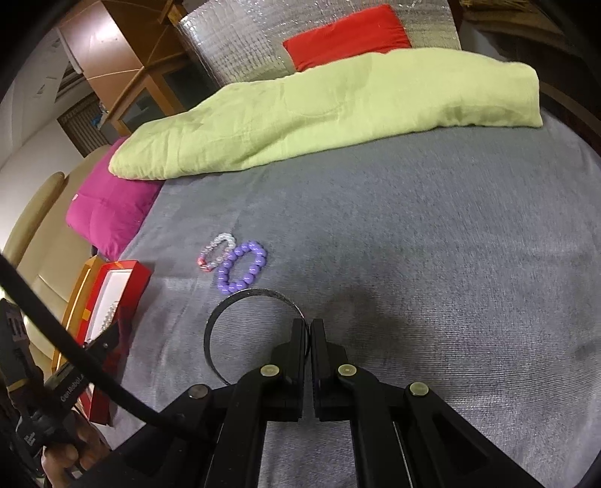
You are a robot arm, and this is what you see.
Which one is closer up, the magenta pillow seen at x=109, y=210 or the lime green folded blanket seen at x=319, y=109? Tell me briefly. The lime green folded blanket is the nearer one.
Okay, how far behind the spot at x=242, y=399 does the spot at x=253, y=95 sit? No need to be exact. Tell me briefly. My estimate is 28 centimeters.
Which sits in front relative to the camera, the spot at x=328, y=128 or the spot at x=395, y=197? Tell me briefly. The nearer one is the spot at x=395, y=197.
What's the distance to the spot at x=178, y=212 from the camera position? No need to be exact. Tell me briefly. About 38 centimeters from the camera.
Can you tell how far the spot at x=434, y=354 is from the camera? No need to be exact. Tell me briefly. About 11 centimeters.
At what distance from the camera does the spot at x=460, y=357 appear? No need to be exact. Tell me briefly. About 10 centimeters from the camera.
